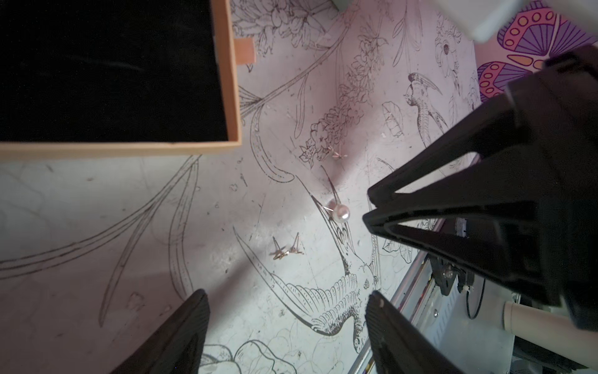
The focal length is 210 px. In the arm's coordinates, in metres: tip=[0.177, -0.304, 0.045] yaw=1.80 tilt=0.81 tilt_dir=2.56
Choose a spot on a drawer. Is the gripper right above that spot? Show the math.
Drawer: pixel (107, 71)
Spot straight below the gripper: (250, 277)
Gap right in the picture ≈ -0.065 m
Gap up in the picture ≈ 0.085 m
Picture right, in the arm's axes = (cos(yaw), sin(yaw)) = (cos(1.80), sin(1.80)) = (-0.227, 0.974)
Picture up, in the arm's axes = (-sin(yaw), cos(yaw)) = (-0.974, -0.227)
Move = gap right × picture right + gap up × picture up = -0.065 × (-0.227, 0.974) + 0.085 × (-0.974, -0.227) = (-0.068, -0.083) m
Target = tip + move = (0.177, -0.304) + (-0.068, -0.083) = (0.109, -0.387) m
Length of the move = √((-0.068)² + (-0.083)²) = 0.107 m
Lined up (within 0.02 m)? 0.107 ≥ 0.02, so no
